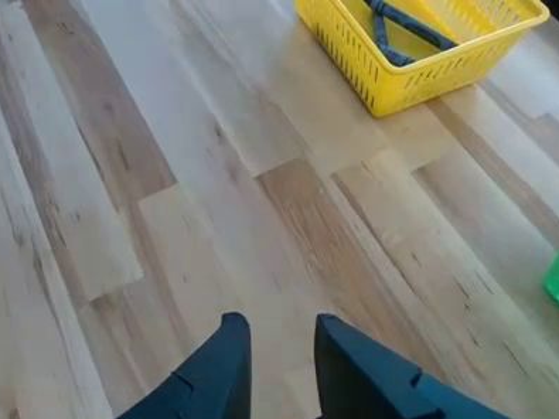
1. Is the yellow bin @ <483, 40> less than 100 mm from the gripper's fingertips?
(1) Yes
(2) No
2
